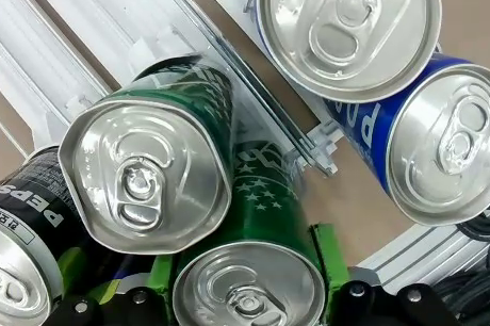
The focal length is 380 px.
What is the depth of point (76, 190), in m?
0.113
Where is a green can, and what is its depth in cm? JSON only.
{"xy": [148, 157], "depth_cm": 10.7}
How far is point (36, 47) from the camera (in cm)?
24.5
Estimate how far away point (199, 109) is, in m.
0.111
